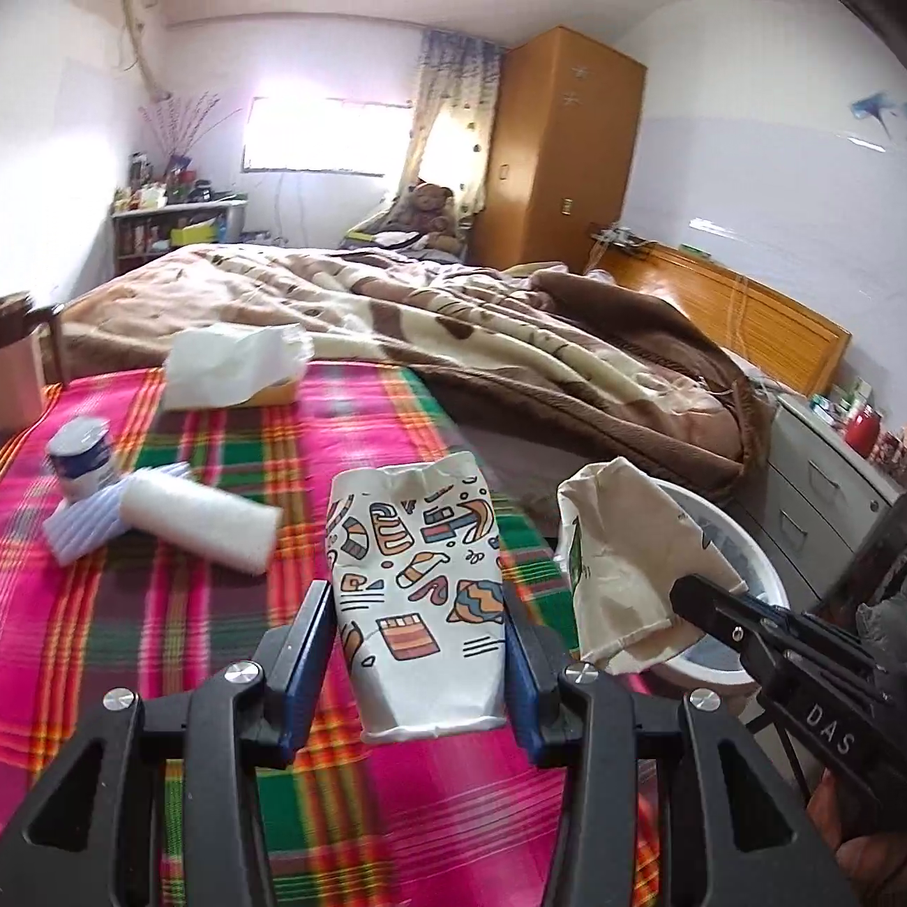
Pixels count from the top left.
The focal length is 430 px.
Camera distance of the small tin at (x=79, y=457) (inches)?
8.5 in
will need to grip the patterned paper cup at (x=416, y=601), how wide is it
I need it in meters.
0.043 m
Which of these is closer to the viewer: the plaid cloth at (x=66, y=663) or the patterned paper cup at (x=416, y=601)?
the patterned paper cup
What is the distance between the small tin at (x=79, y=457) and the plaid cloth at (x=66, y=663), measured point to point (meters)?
0.129 m
